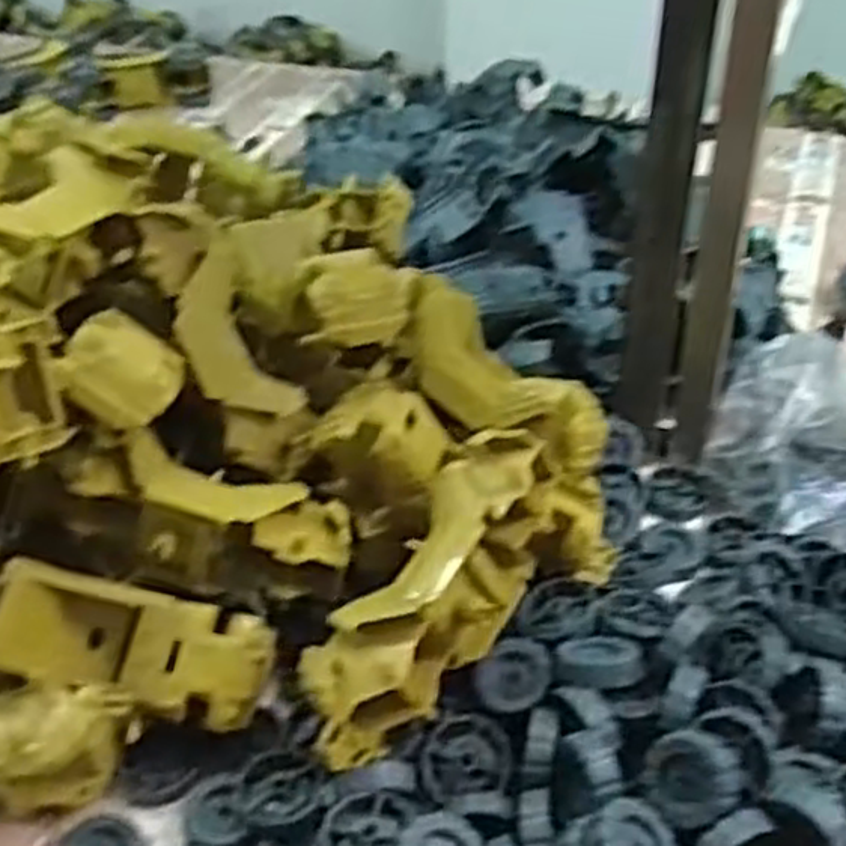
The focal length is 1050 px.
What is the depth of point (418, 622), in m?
0.48
